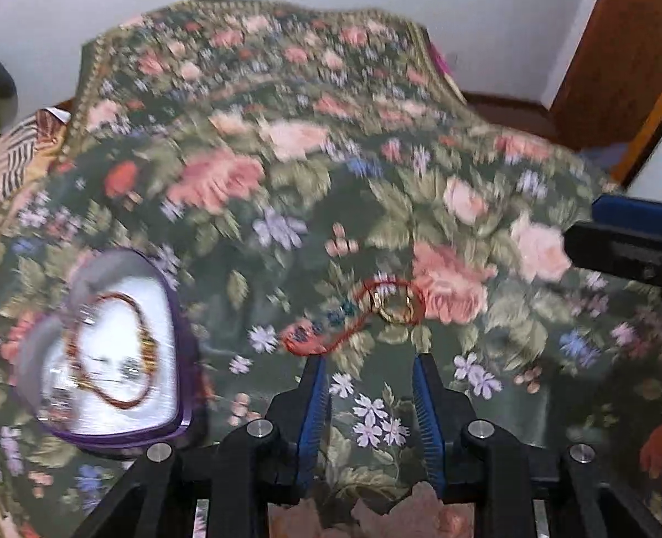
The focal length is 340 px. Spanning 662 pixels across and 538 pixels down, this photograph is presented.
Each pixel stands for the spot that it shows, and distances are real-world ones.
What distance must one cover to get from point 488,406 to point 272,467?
12.6cm

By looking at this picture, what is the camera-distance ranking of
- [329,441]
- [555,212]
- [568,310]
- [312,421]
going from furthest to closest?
[555,212], [568,310], [329,441], [312,421]

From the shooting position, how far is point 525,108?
182.6 centimetres

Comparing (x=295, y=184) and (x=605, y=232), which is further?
(x=295, y=184)

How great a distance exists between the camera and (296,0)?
1.08m

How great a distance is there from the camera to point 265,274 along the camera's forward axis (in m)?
0.18

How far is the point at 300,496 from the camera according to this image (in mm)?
67

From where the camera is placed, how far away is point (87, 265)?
5.71 inches

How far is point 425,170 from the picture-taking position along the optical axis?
0.756ft

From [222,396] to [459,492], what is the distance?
11.7 cm

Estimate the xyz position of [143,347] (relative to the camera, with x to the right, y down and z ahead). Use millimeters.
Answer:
(-82, 33, 129)

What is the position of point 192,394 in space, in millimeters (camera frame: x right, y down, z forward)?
(-61, 53, 131)

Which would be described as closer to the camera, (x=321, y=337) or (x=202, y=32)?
(x=321, y=337)

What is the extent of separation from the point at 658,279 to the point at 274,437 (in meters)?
0.13

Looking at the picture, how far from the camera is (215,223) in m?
0.19

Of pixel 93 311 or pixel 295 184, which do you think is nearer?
pixel 93 311

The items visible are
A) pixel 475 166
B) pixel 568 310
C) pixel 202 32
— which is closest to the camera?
pixel 568 310

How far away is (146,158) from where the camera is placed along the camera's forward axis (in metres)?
0.21

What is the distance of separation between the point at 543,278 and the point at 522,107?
2.26 metres

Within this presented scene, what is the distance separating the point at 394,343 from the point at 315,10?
755mm

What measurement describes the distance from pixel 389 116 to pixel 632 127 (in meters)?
1.62

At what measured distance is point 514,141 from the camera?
261 millimetres

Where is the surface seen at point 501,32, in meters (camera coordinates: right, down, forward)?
(0.871, -1.302, 1.341)
